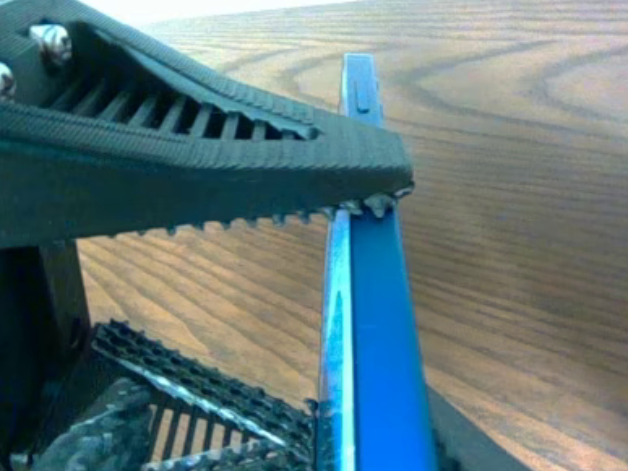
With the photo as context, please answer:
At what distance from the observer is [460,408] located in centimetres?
27.2

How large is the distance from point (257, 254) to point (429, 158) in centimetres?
13.3

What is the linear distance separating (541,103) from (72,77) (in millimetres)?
331

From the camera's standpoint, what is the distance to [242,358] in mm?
330

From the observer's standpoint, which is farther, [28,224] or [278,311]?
[278,311]

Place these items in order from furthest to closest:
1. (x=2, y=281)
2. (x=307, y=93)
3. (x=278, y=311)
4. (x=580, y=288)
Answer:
(x=307, y=93)
(x=278, y=311)
(x=580, y=288)
(x=2, y=281)

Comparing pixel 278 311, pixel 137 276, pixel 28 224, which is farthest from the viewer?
pixel 137 276

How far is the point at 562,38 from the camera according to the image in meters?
0.38

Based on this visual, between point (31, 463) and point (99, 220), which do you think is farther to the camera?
point (31, 463)

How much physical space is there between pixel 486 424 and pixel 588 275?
0.304 feet

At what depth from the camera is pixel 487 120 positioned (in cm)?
36.3

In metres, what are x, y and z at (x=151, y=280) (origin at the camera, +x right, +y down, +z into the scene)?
(-0.126, 0.035, 0.395)

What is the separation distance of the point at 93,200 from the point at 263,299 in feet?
0.95

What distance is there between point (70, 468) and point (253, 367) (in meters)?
0.27

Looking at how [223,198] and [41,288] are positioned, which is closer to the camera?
[223,198]

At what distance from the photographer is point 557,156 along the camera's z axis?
1.083 feet

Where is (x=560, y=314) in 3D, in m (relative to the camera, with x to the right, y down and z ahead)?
(0.121, 0.039, 0.281)

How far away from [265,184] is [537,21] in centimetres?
38.8

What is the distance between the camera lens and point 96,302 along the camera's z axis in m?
0.40

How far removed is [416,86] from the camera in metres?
0.40

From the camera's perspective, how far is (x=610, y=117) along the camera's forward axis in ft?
1.09

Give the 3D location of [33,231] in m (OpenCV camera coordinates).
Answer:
(-0.035, 0.000, 0.062)

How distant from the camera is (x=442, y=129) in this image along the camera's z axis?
1.220 feet
